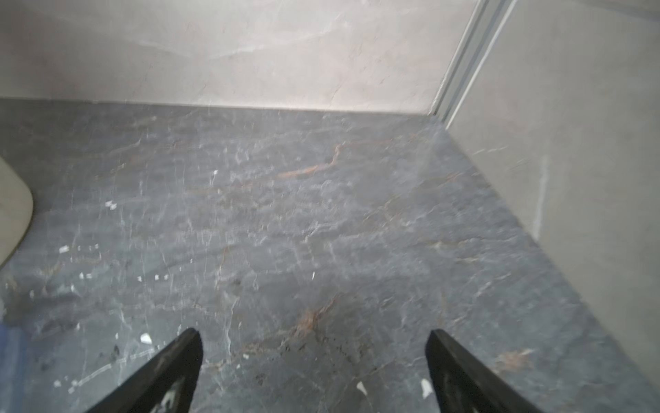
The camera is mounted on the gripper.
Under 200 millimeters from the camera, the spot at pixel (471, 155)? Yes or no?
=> No.
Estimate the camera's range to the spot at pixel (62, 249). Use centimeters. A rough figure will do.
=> 21
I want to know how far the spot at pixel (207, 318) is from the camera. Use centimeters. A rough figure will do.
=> 18
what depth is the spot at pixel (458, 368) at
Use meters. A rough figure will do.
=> 0.07
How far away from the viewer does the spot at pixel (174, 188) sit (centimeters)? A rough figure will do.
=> 27
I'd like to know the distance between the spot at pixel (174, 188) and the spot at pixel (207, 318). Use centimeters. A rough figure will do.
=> 15
